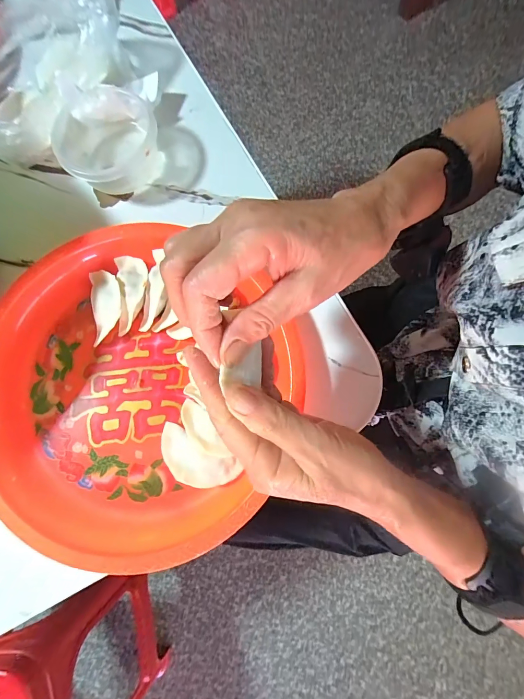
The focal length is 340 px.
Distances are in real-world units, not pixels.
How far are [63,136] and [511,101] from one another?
1.321 feet

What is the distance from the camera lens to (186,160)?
1.211 feet

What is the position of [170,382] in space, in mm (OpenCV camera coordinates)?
(-86, 31, 319)

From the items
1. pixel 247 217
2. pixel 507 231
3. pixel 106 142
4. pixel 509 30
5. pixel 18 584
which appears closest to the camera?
pixel 247 217

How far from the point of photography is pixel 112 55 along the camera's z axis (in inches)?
14.44

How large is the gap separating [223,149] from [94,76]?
0.15m

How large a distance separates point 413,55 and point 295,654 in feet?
5.50

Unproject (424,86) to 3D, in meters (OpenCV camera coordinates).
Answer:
(0.483, -0.783, 1.002)

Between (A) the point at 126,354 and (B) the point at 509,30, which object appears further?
(B) the point at 509,30

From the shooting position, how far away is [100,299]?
12.64 inches

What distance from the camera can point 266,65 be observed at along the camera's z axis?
1073 millimetres

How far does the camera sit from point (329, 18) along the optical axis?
1018 millimetres

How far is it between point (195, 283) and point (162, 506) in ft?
0.72

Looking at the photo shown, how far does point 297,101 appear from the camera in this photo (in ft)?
3.49

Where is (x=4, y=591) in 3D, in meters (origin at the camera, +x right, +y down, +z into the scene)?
(-0.221, 0.208, 0.289)

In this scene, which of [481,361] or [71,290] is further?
[71,290]

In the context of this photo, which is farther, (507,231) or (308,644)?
(308,644)

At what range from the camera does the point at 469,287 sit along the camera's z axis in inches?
9.27

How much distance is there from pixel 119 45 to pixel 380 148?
880 mm

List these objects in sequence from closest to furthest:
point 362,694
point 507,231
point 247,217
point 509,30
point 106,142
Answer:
point 247,217 → point 507,231 → point 106,142 → point 362,694 → point 509,30

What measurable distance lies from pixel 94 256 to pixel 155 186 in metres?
0.10

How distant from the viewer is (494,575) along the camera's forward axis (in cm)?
22.2

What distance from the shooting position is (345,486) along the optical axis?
0.632ft
